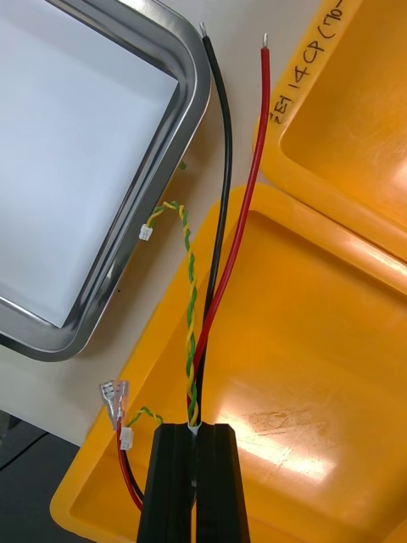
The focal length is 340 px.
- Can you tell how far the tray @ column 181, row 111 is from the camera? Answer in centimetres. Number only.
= 20.7
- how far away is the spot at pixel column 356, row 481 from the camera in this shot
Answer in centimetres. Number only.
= 31.9
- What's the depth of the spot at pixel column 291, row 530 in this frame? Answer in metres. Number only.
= 0.344
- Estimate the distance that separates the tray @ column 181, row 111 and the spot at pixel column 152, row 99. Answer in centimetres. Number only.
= 3.2
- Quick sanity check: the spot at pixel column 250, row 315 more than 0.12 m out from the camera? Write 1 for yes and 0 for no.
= 1
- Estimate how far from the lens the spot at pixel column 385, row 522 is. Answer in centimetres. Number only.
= 33.4
